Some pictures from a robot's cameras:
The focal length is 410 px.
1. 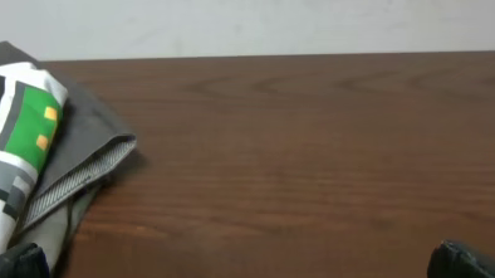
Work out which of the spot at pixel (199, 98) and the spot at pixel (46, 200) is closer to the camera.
the spot at pixel (46, 200)
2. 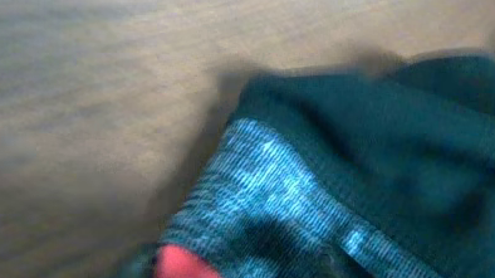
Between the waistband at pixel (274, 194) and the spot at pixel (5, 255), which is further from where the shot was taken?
the waistband at pixel (274, 194)
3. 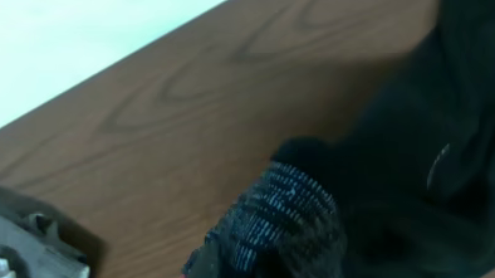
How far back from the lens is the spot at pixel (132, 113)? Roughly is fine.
0.55 metres
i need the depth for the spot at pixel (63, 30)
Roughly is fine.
0.52 metres
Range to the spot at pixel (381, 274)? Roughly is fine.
0.34 metres
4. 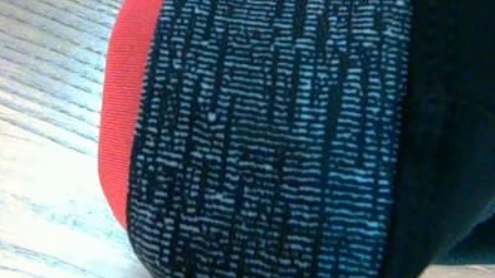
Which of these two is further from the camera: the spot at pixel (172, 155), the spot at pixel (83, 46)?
the spot at pixel (83, 46)
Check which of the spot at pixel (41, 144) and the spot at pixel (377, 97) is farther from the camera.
the spot at pixel (41, 144)
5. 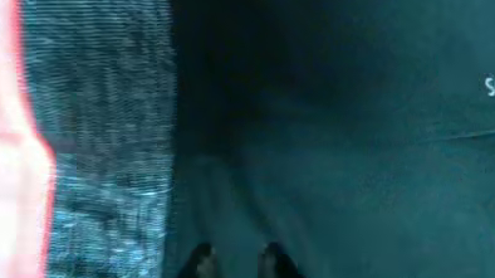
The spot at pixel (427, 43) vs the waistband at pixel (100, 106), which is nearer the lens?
the waistband at pixel (100, 106)
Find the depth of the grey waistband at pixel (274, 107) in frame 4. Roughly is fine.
0.06 metres
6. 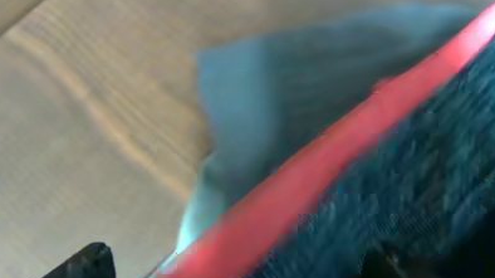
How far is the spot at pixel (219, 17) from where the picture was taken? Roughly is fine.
0.26 metres
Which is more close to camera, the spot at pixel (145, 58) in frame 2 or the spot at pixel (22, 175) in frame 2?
the spot at pixel (22, 175) in frame 2
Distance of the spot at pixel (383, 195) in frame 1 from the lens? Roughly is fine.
0.36 metres
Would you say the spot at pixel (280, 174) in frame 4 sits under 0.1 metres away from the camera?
yes
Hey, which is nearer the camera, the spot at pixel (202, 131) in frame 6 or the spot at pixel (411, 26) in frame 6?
the spot at pixel (411, 26) in frame 6
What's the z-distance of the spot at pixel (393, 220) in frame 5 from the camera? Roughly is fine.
0.15 metres
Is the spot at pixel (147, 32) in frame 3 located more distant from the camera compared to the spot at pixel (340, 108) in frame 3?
yes
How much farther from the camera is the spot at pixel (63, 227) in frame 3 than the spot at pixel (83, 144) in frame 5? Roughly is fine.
0.38 metres
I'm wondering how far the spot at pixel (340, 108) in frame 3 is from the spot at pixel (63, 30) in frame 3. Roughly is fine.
0.36 metres
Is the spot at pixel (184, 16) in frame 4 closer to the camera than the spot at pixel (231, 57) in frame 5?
yes
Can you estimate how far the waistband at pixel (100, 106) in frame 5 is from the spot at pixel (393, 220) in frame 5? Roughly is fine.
0.11 metres
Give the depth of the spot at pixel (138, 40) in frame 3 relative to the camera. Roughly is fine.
0.57 metres
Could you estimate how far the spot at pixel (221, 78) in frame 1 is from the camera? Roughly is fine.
0.55 metres
